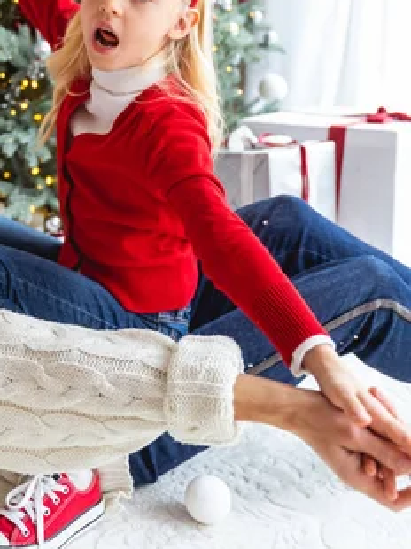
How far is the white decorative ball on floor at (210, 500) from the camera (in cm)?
172.6
